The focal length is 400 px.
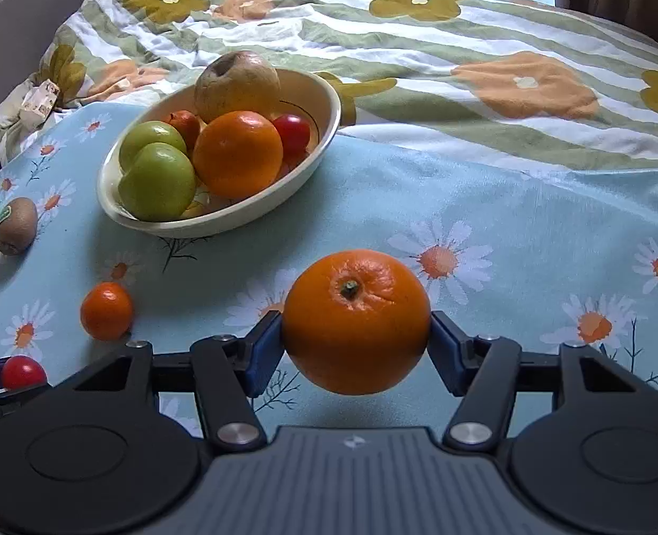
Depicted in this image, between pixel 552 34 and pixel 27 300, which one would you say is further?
pixel 552 34

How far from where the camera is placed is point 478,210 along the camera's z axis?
0.775ft

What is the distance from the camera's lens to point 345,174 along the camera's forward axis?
0.897 feet

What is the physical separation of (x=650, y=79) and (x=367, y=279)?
0.914 metres

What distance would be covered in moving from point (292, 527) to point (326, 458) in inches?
0.58

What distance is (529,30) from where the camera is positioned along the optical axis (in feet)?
2.387

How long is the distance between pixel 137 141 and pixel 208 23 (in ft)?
3.414

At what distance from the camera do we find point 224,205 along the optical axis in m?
0.255

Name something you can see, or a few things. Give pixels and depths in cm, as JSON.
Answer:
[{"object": "large orange", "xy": [357, 321], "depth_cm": 11.7}]

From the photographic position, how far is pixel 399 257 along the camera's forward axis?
0.225 metres

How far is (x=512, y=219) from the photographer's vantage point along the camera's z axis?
0.227m

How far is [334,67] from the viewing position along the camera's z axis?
73.7 cm

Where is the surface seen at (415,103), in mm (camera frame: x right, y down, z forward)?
(137, -260, 581)

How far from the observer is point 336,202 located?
259 millimetres

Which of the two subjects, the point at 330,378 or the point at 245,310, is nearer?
the point at 330,378

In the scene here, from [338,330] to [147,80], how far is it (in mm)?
1032

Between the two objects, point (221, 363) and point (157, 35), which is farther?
point (157, 35)

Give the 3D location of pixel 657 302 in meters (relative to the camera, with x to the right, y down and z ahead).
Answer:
(0.191, 0.027, 0.173)
